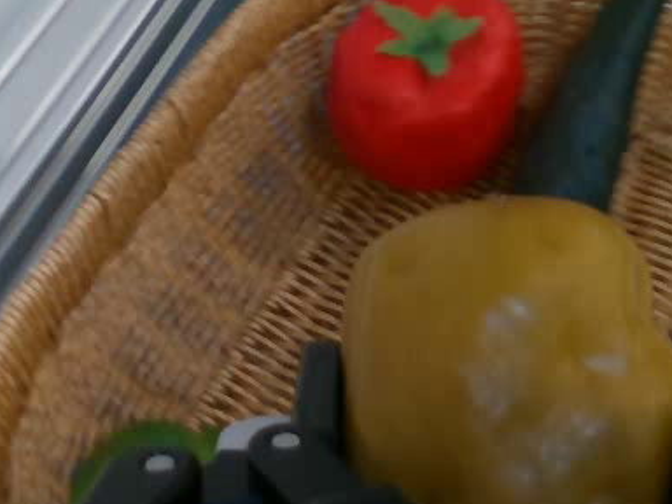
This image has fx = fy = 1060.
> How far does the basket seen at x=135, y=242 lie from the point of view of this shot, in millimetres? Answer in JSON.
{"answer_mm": 355}
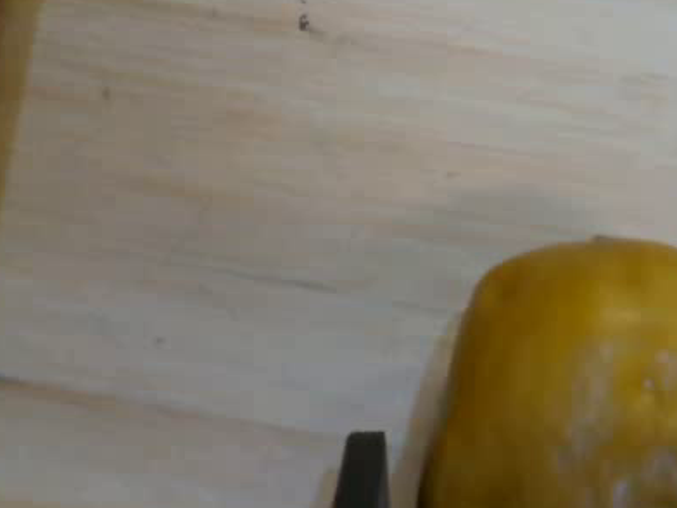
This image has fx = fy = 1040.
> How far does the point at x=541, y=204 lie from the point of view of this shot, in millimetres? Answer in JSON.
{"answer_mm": 230}
